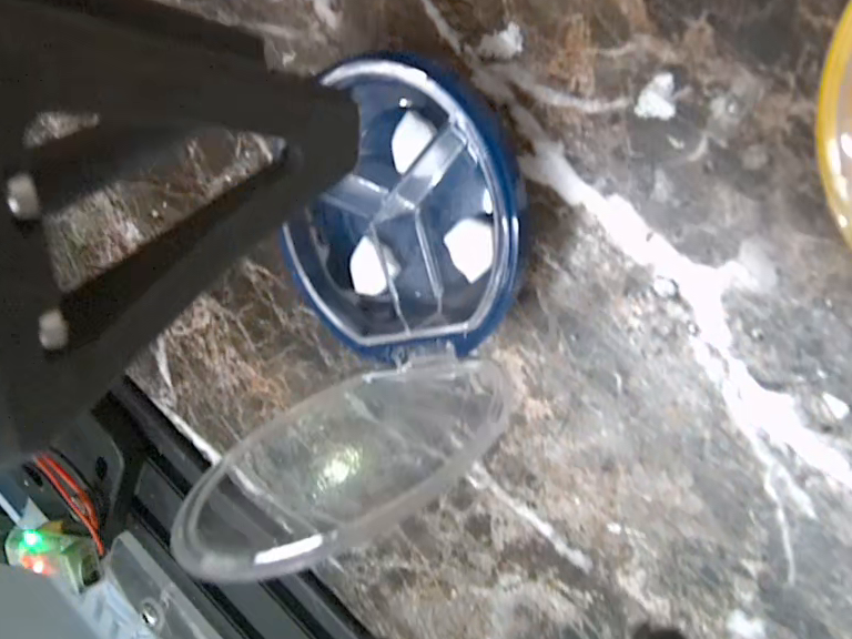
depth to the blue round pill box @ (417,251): 192 mm
